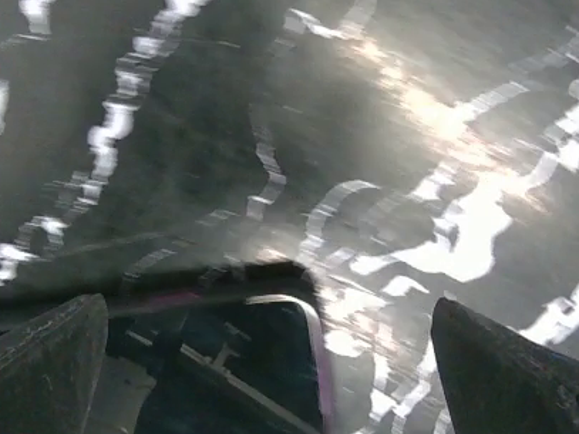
### Find the depth of pixel (137,251). I need it in centimetres.
The distance between the lens and pixel (137,251) is 20.1 cm.

### How far into the scene is pixel (241,370), counting from the camera? I need it in centimetres.
As far as I can tell, pixel (241,370) is 20.7 cm from the camera.

### Say which is nearer to the lens: pixel (574,222) or pixel (87,343).
When pixel (574,222) and pixel (87,343) are compared by distance to the camera, the closer is pixel (87,343).

### How much distance separates the camera from pixel (490,285)? I need it in centimetres.
The z-distance from the camera to pixel (490,285) is 20.9 cm.

### I'd like to know the distance between pixel (380,107) and pixel (490,285). I need it in centimetres.
The vector from pixel (380,107) to pixel (490,285) has a length of 7.9 cm.

### please estimate depth for pixel (393,63)
I need it in centimetres.
The z-distance from the camera to pixel (393,63) is 18.4 cm.

### For this image, determine the depth of pixel (380,107). I need it in centimetres.
Pixel (380,107) appears at a camera distance of 18.8 cm.

